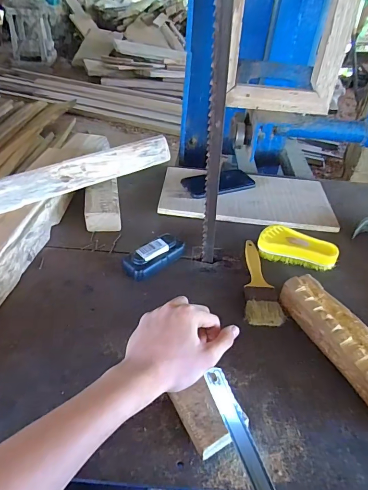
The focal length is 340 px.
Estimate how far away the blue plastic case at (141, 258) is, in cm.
55.1
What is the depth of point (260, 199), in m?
0.71
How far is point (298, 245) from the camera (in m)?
0.55
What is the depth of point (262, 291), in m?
0.53
